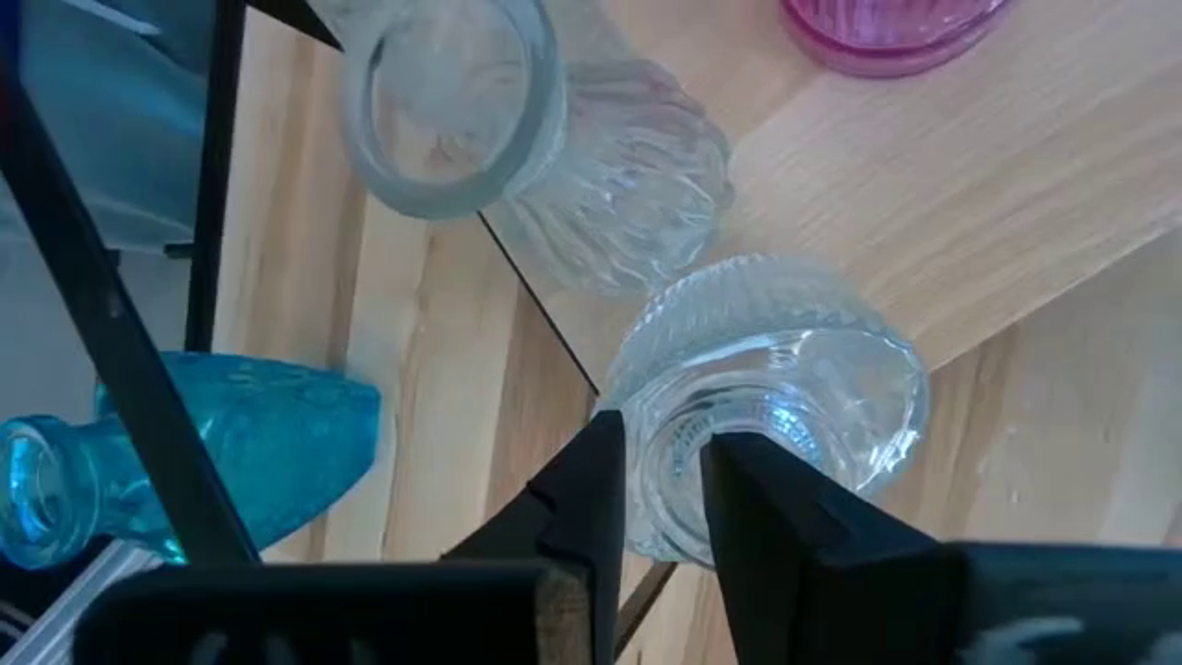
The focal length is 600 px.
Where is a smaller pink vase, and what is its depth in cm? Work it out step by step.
Location: (872, 37)
Edges: (795, 38), (979, 38)
Size in pixels = 979 - 795 = 184 px
True size ~ 4.7 cm
Depth = focal length * true size / size in pixels = 600 * 4.7 / 184 = 15.3 cm
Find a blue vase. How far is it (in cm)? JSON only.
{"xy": [285, 418], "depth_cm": 23.4}
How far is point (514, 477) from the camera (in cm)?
26.5
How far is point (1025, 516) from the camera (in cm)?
19.7
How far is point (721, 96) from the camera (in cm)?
18.2
